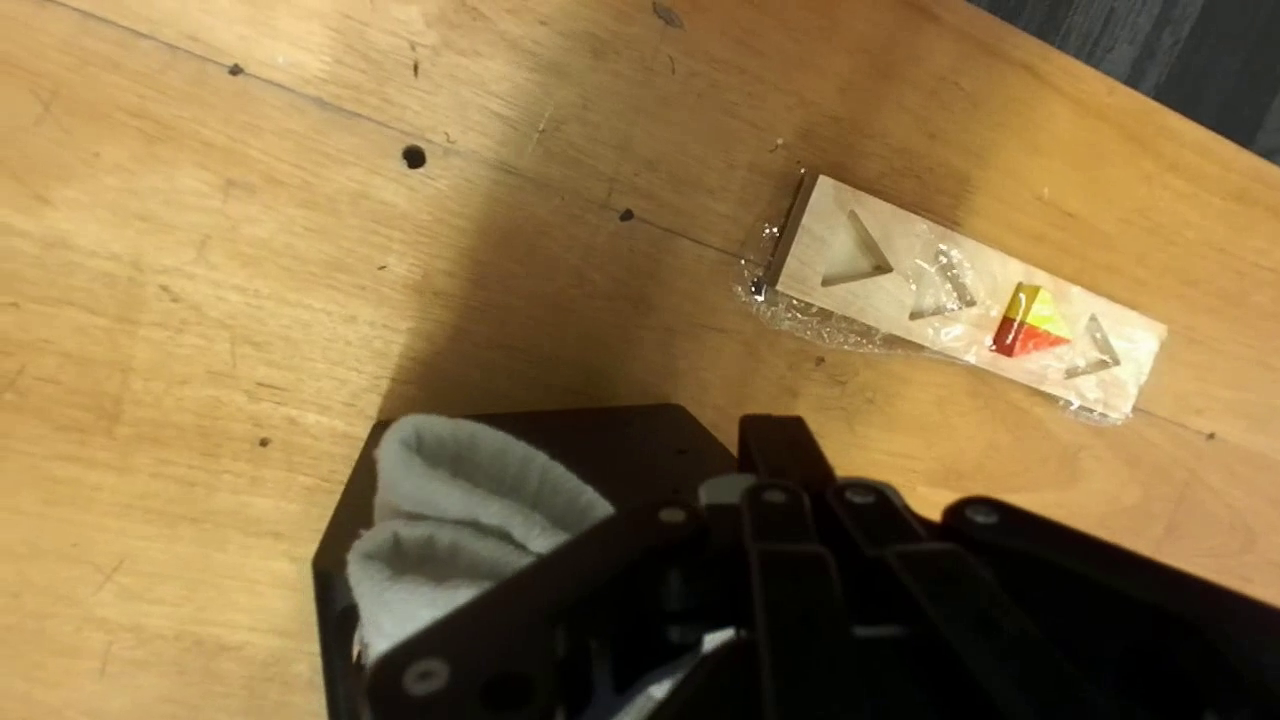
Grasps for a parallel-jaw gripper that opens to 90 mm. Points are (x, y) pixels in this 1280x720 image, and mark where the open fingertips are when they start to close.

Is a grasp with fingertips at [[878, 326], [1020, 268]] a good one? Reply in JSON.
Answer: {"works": false, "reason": "too_narrow"}

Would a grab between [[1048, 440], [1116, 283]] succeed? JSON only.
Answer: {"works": false, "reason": "off_balance"}

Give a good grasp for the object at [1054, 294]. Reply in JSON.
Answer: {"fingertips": [[943, 376], [1007, 234]]}

